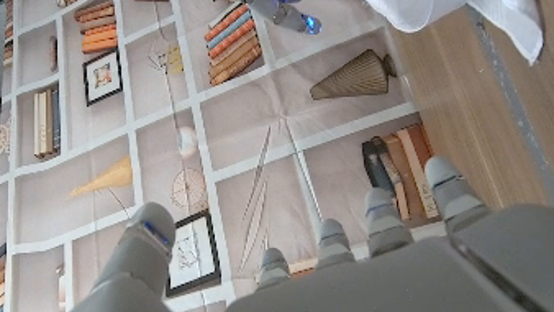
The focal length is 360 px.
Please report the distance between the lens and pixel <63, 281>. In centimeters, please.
Roughly 63 centimeters.

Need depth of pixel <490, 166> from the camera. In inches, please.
It's about 15 inches away.

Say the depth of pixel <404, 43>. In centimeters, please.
The depth is 56 centimeters.

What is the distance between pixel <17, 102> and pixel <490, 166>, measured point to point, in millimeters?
Looks like 949 millimeters.

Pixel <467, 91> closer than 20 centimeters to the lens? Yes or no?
No.

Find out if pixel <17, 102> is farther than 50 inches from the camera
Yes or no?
No.

